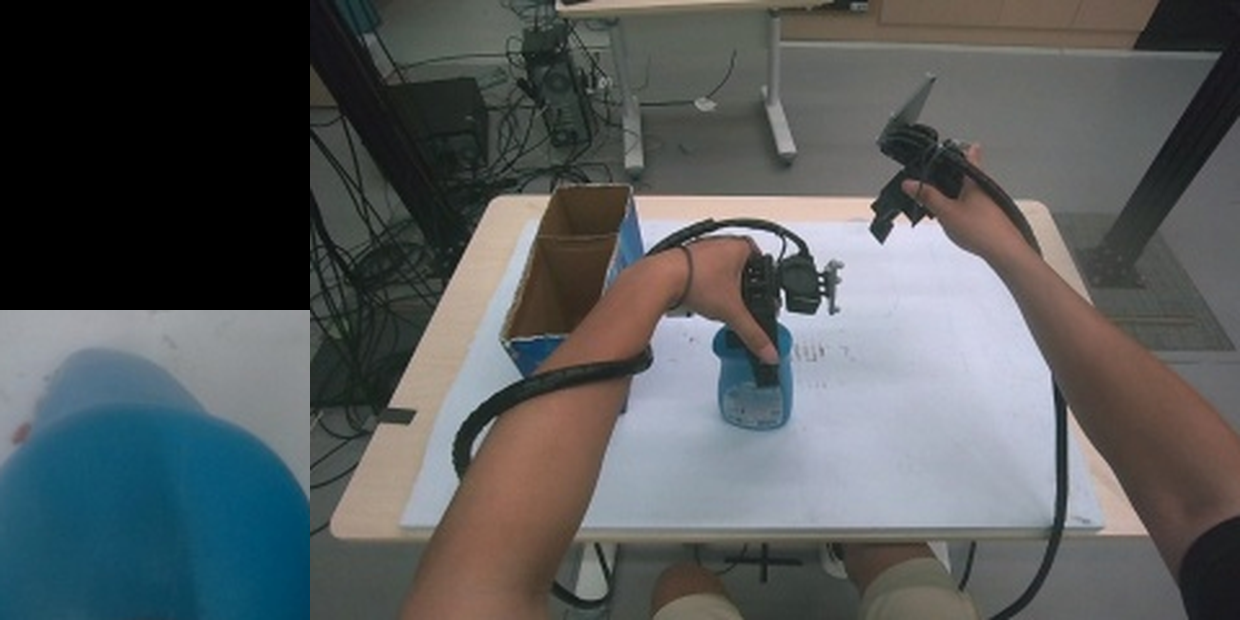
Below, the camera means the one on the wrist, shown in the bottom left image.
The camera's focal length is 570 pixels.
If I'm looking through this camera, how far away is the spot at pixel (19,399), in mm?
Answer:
217 millimetres
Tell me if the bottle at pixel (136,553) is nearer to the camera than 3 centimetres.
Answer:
no
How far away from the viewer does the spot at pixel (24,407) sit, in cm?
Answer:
21.8 centimetres
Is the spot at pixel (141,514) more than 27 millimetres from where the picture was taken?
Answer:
yes
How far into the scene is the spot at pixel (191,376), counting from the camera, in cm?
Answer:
22.7 centimetres
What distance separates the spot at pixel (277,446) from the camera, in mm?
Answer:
237 millimetres
